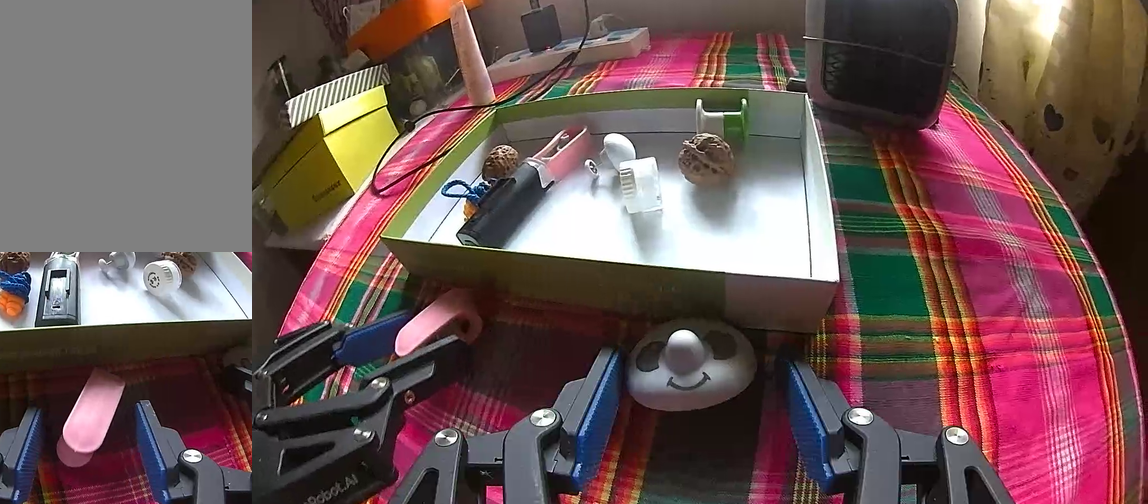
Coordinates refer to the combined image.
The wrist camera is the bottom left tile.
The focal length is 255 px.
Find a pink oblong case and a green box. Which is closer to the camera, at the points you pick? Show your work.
Pink oblong case: pixel (98, 401), depth ≈ 11.2 cm
Green box: pixel (89, 347), depth ≈ 13.2 cm
Comparison: 11.2 < 13.2
Closer: pink oblong case
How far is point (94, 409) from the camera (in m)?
0.11
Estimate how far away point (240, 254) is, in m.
0.30
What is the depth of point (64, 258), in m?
0.17
